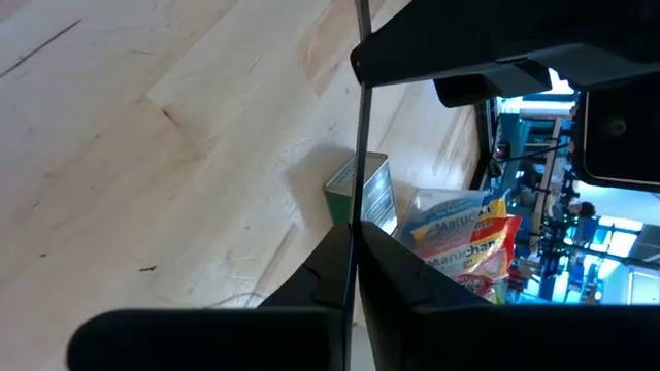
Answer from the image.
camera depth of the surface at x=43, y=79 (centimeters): 12.0
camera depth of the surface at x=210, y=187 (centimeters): 18.5
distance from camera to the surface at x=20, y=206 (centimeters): 12.1
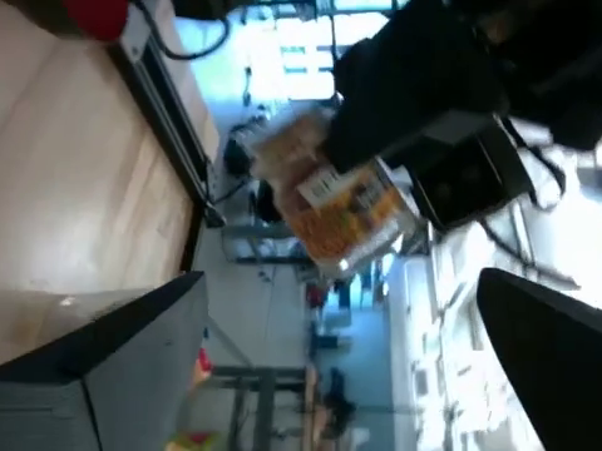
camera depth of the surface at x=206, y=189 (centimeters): 68.5
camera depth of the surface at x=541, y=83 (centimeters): 15.0
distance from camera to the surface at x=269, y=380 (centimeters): 301.0
